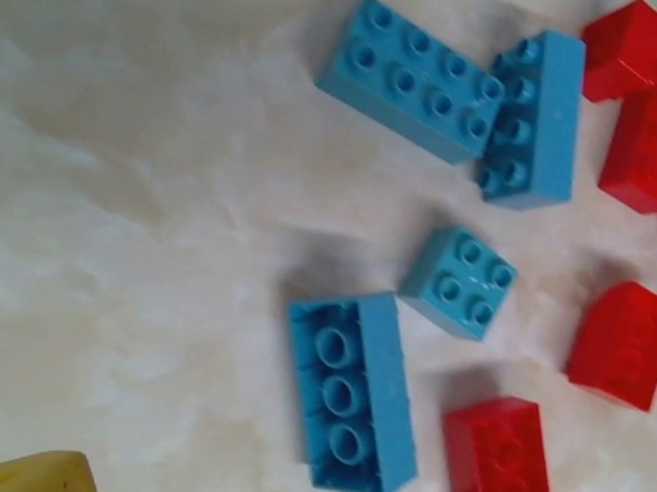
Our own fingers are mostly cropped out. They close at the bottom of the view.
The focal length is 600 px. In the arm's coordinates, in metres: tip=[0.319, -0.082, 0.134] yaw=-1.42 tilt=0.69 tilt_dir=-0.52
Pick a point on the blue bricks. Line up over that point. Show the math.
Blue bricks: at (355, 408)
Spot straight below the gripper: (229, 390)
Error right in the image ≈ 0.034 m
Error up in the image ≈ -0.004 m
Image right, in the arm's axes = (cos(yaw), sin(yaw)) = (cos(-1.42), sin(-1.42)) = (0.150, -0.989)
Image up, in the arm's axes = (-sin(yaw), cos(yaw)) = (0.989, 0.150)
Move = error right × image right + error up × image up = 0.034 × (0.150, -0.989) + (-0.004) × (0.989, 0.150) = (0.001, -0.034) m
Goal = tip + move = (0.319, -0.082) + (0.001, -0.034) = (0.320, -0.116) m
Distance to move = √(0.001² + (-0.034)²) = 0.034 m
Lined up already (within 0.02 m)? 0.034 ≥ 0.02, so no
